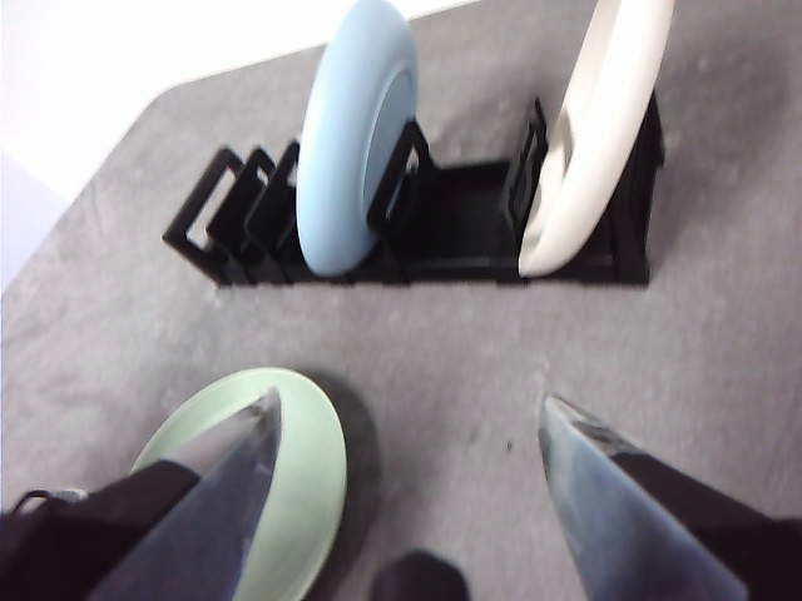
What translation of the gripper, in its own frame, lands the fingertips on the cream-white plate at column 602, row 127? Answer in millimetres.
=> right 82, then up 53, then forward 137
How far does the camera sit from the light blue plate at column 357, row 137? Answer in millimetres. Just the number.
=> 334
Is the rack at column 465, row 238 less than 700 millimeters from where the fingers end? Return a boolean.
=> True
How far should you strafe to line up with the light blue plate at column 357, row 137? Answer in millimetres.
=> left 31
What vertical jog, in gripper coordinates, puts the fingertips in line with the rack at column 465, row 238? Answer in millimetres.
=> down 44
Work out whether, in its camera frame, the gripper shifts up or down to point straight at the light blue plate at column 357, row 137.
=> up
